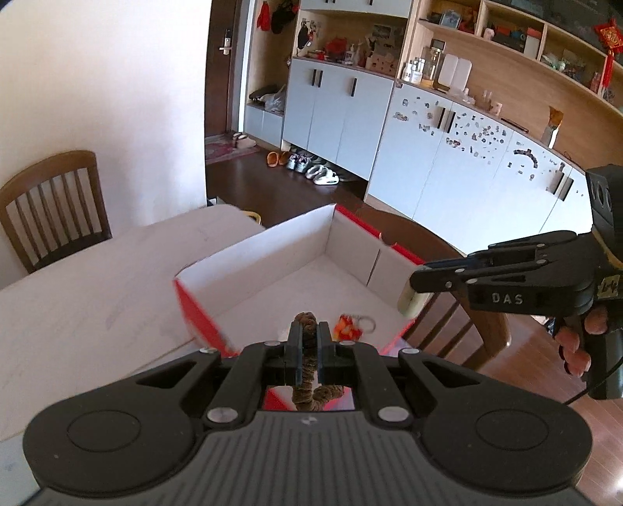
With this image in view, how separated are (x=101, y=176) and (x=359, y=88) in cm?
171.7

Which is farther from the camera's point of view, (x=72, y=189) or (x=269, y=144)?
(x=269, y=144)

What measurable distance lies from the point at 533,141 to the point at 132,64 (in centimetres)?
194.2

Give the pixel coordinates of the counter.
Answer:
(78,284)

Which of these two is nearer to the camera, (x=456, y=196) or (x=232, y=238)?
(x=232, y=238)

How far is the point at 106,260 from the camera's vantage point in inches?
17.28

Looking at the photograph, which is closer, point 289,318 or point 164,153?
point 289,318

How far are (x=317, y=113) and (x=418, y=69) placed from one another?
0.891 m

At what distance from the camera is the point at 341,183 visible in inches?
94.72

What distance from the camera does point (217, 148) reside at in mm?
2646

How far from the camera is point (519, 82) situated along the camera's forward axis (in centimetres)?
121.8

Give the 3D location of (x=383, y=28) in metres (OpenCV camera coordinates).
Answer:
(0.591, -1.824, 1.700)

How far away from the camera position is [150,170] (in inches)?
43.27

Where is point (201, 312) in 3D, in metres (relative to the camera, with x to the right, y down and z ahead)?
(-0.109, 0.054, 0.281)

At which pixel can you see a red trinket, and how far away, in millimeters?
[346,326], 409 millimeters

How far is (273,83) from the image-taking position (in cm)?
271.6

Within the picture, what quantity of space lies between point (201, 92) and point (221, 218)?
837 mm

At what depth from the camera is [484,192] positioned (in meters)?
1.512

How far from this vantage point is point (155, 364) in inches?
12.98

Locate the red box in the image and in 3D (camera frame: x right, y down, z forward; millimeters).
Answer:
(249, 269), at (-82, 13, 404)
